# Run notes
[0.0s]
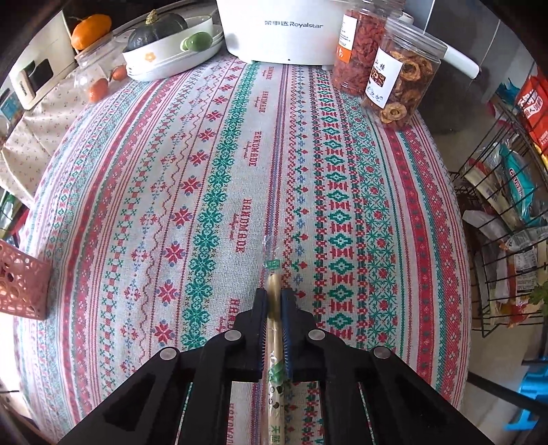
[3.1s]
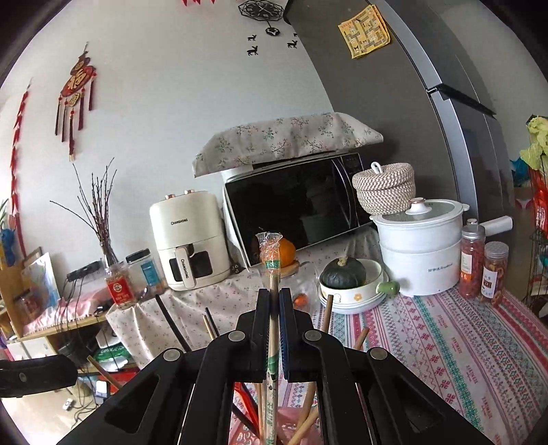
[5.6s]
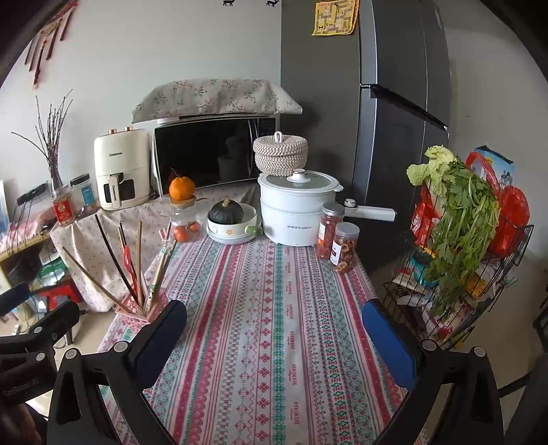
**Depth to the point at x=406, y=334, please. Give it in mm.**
72 millimetres

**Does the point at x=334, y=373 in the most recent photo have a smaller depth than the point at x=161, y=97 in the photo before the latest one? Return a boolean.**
true

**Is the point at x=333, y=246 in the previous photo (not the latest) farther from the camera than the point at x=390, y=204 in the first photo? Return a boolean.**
true

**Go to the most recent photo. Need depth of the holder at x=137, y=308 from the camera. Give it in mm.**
322 millimetres

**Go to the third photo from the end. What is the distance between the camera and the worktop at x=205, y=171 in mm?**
160 millimetres

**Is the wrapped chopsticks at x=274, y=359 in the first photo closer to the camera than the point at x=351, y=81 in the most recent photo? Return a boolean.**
true

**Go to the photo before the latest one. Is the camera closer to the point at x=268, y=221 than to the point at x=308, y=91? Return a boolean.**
true

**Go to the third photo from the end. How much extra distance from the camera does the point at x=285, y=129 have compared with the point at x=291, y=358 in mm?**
102 millimetres

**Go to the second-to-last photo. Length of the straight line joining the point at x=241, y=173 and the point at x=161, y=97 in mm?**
700 millimetres

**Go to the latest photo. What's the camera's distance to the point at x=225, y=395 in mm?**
257 millimetres

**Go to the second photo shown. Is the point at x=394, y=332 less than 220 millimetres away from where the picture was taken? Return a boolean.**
false

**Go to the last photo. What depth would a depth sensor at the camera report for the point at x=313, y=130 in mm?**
802 millimetres

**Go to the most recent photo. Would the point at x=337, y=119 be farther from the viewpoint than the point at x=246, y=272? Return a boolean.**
true

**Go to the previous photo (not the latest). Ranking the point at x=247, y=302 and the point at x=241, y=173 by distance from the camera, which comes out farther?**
the point at x=247, y=302

